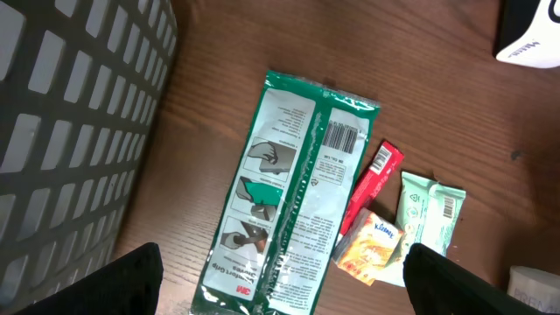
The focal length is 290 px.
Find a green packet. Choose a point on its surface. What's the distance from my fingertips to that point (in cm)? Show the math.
Where the fingertips would meet: pixel (279, 258), depth ≈ 9.5 cm
Green packet: pixel (310, 131), depth ≈ 32.6 cm
Ahead = object depth - fingertip depth = 32.6 - 9.5 = 23.1 cm
Right of the fingertips ≈ 3.3 cm
Down from the fingertips ≈ -6.4 cm
Straight-line distance = √(ahead² + right² + down²) = √(23.1² + 3.3² + (-6.4)²) = 24.2 cm
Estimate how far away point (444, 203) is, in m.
0.34
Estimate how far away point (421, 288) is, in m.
0.08
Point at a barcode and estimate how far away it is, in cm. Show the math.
Position in the image: (341, 135)
Edges: (326, 132), (354, 141)
Apparent span = √((354 - 326)² + (141 - 132)²) = 29 px
Actual span ≈ 3.4 cm
Depth = focal length × actual span / apparent span = 290 × 3.4 / 29 = 34.0 cm
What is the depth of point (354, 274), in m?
0.32
